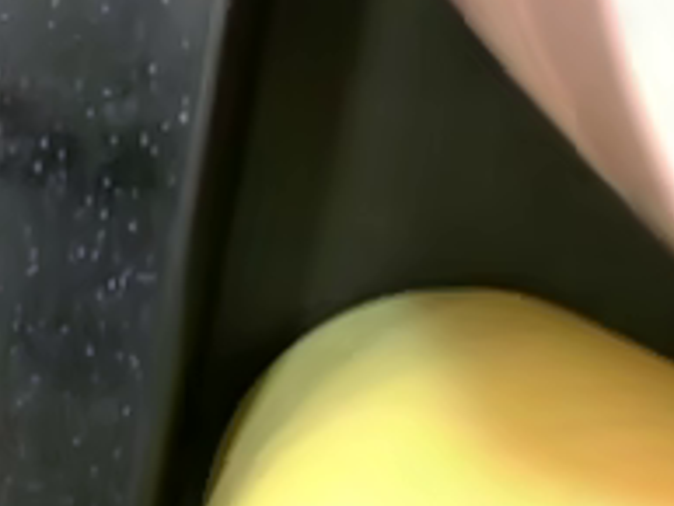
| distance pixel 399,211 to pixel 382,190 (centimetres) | 0.3 |
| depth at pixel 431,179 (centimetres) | 14.2 |
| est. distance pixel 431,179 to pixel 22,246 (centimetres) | 5.0 |
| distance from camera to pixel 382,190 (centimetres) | 14.1 |
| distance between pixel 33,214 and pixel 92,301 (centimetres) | 1.3 |
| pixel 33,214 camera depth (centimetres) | 13.5 |
